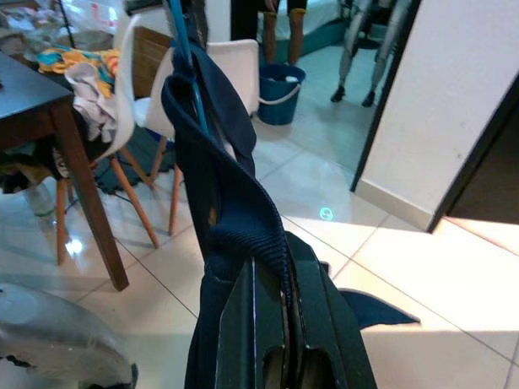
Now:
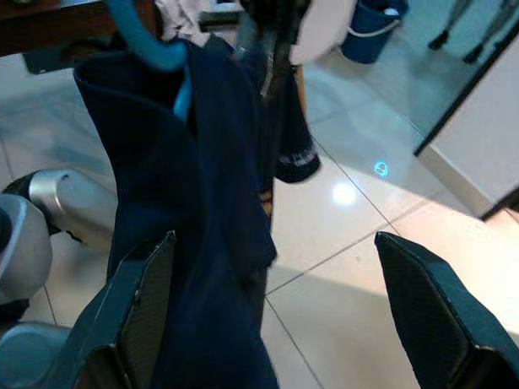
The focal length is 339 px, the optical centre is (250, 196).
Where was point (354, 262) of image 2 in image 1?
hidden
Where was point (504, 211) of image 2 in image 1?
[443, 219]
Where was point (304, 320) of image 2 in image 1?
hidden
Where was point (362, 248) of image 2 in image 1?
hidden
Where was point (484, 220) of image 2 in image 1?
[431, 232]
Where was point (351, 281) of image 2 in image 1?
hidden
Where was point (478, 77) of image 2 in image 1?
[379, 112]
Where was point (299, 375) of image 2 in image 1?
out of view
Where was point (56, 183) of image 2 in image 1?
out of view
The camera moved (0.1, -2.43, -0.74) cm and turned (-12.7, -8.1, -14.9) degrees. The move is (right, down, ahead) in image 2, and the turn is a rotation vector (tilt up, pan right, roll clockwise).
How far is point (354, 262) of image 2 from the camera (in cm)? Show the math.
In image 1: hidden, so can't triangulate
Estimated depth ≈ 100.6 cm
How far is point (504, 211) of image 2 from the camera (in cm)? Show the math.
In image 1: (443, 219)
Lens distortion: small
Without the rotation = (443, 219) rotated by (12.7, 8.1, 14.9) degrees = (506, 203)
Shift in y = 203 - 211 = -8 px, too small to triangulate
Estimated depth ≈ 116.6 cm
